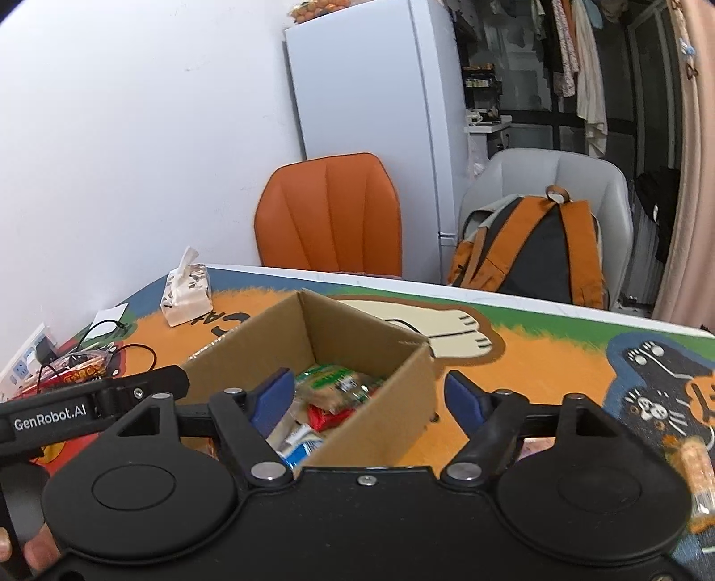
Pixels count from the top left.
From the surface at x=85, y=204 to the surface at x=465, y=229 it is ninety-five centimetres.
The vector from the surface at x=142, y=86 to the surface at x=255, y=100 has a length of forty-two centimetres.
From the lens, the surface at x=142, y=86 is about sixty centimetres away.
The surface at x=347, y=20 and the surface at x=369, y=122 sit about thirty-eight centimetres from each other.
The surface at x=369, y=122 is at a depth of one hundred centimetres.
